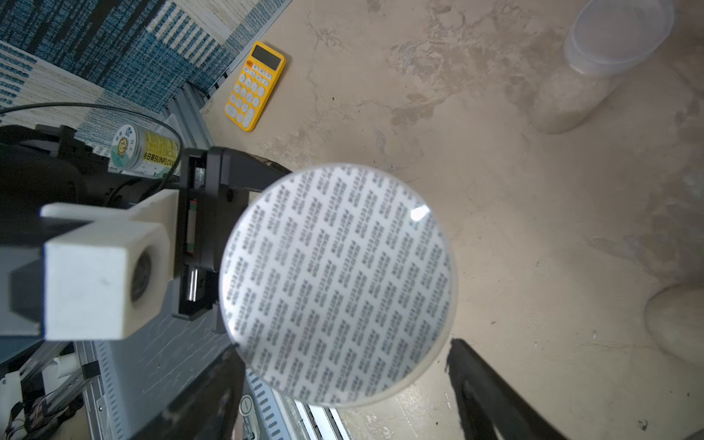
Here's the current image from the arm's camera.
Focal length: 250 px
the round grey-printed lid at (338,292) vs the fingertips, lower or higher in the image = higher
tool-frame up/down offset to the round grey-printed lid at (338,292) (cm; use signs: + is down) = -2.6
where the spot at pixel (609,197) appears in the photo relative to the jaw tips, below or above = above
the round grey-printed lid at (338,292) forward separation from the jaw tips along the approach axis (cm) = 0.5
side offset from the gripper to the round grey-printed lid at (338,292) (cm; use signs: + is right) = -0.4
